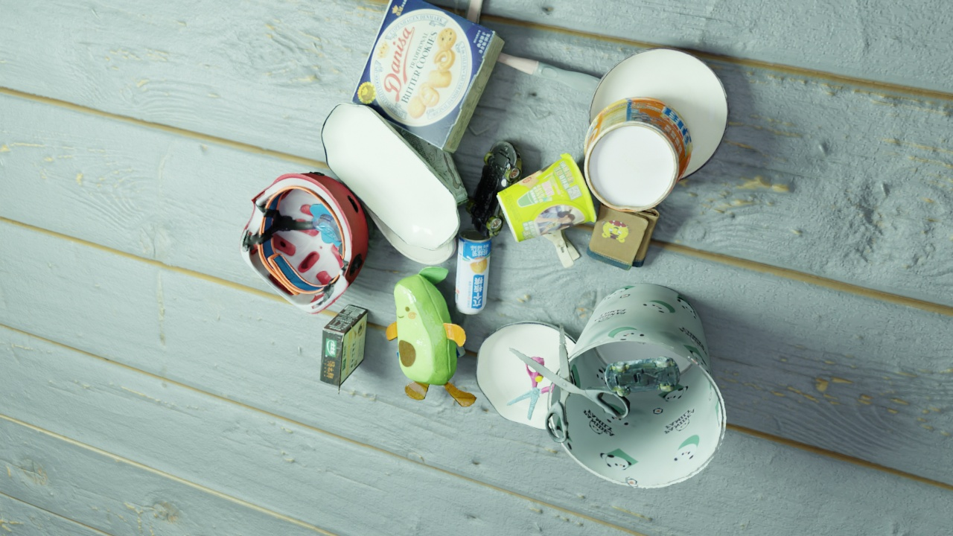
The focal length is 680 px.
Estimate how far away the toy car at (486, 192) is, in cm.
107.8
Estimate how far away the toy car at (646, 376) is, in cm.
85.2
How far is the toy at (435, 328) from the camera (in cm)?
116.8
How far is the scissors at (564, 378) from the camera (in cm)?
90.6
